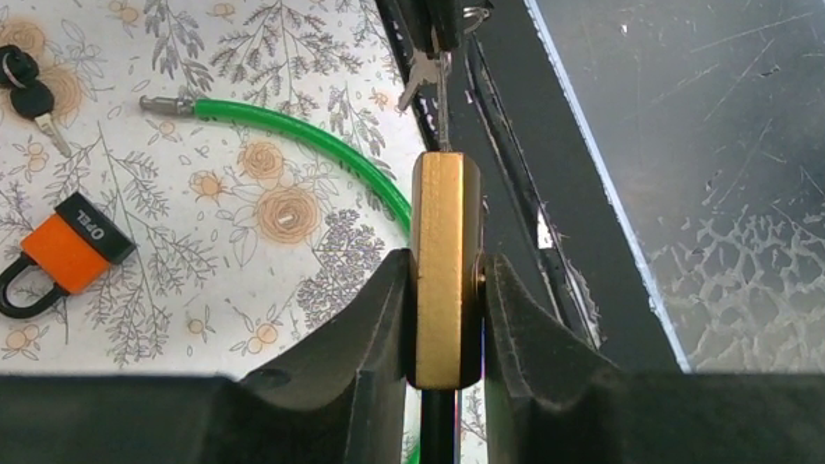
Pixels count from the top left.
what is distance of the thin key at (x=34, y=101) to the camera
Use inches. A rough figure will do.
Estimated at 15 inches.
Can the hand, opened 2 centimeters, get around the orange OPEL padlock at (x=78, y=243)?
no
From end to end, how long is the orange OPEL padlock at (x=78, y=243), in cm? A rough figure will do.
That's around 7 centimeters.
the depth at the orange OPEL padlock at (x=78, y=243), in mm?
Approximately 338 millimeters.
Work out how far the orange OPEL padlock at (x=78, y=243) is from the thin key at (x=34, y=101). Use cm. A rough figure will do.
My estimate is 10 centimeters.
